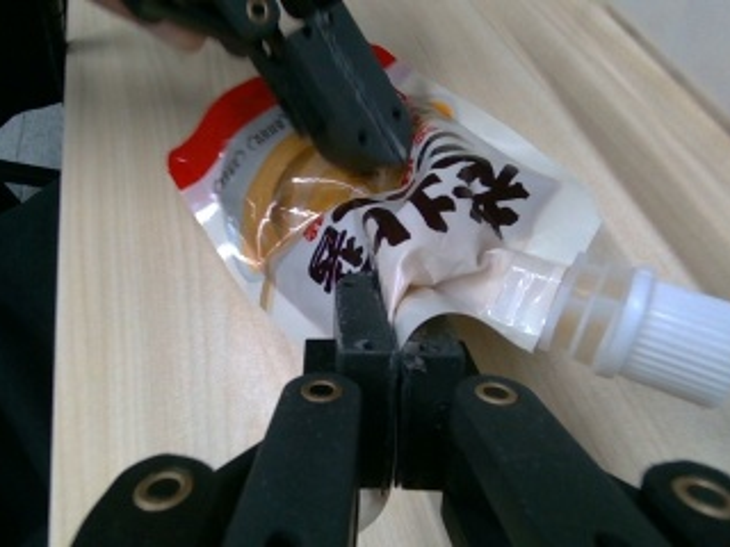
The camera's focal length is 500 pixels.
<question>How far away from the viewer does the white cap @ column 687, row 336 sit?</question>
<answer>8.3 cm</answer>
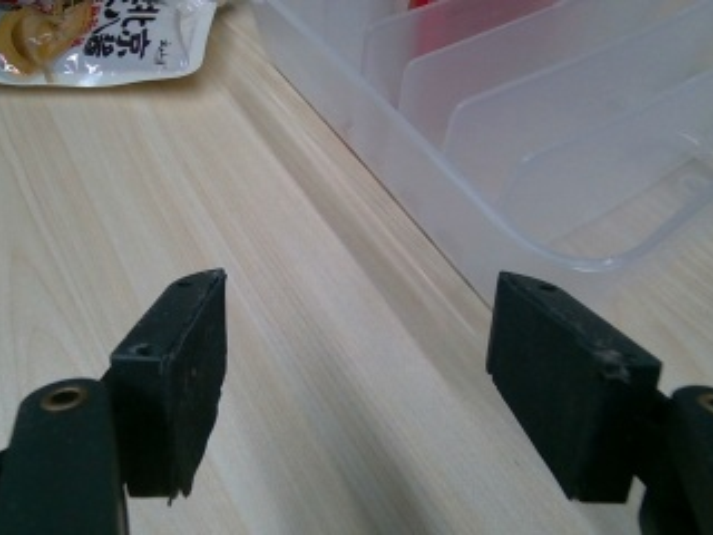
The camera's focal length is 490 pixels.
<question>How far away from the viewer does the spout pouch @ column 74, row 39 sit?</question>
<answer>24.7 cm</answer>
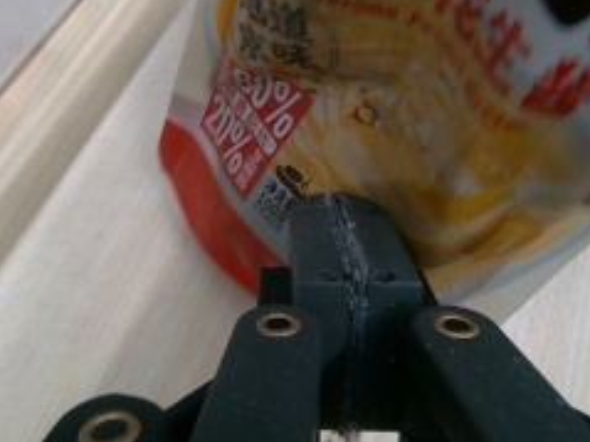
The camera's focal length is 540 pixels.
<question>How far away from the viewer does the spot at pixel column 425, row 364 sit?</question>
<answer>6.6 cm</answer>
